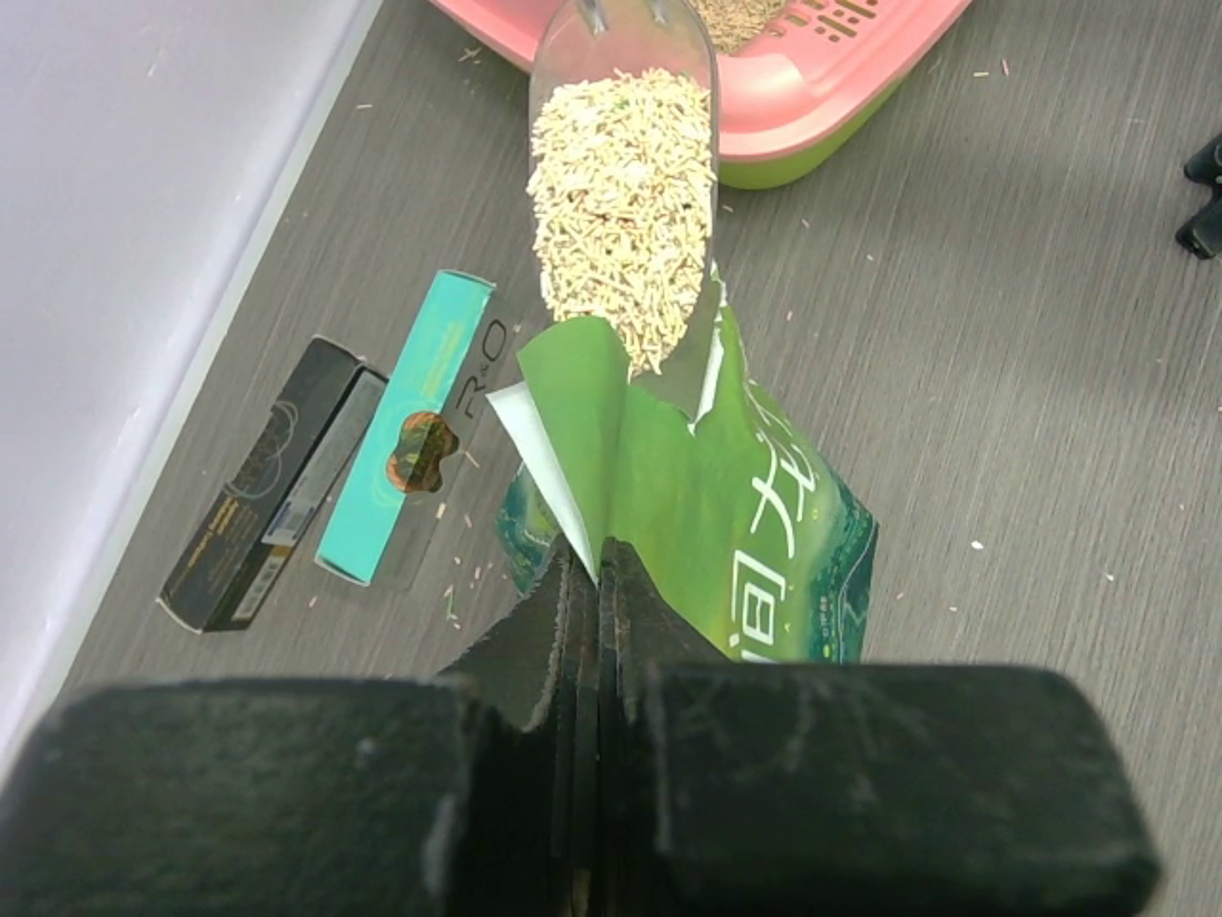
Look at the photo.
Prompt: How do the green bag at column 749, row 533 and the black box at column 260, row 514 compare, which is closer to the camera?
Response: Pretty sure it's the green bag.

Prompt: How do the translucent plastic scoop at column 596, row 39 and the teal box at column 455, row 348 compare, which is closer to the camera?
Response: Pretty sure it's the translucent plastic scoop.

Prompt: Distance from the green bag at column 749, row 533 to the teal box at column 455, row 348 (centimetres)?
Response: Around 26.7 centimetres.

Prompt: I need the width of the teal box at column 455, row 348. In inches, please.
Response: The teal box at column 455, row 348: about 2.2 inches.

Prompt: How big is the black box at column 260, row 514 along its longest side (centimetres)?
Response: About 18.6 centimetres.

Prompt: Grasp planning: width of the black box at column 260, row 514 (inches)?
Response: 2.0 inches, roughly.

